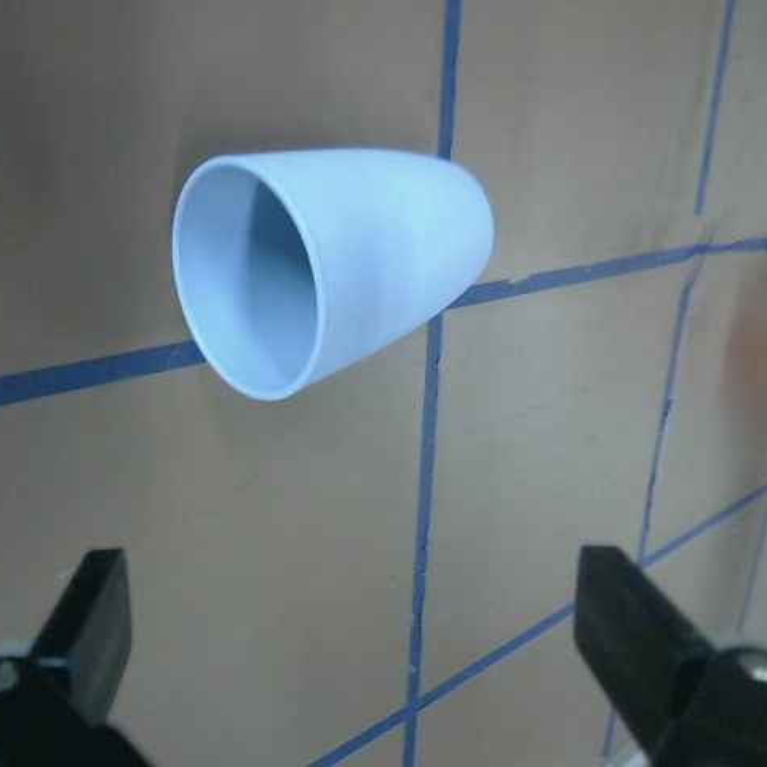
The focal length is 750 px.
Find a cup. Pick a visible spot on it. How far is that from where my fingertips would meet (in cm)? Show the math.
Where the fingertips would meet: pixel (351, 562), depth ~ 15.9 cm
Cup: pixel (318, 254), depth ~ 22.4 cm
Ahead = object depth - fingertip depth = 22.4 - 15.9 = 6.5 cm
Right of the fingertips ~ -0.5 cm
Down from the fingertips ~ -7.6 cm
Total distance = sqrt(ahead**2 + right**2 + down**2) = sqrt(6.5**2 + (-0.5)**2 + (-7.6)**2) = 10.0 cm
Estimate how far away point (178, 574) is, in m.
0.306
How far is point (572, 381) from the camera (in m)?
0.448
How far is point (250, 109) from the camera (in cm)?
27.4
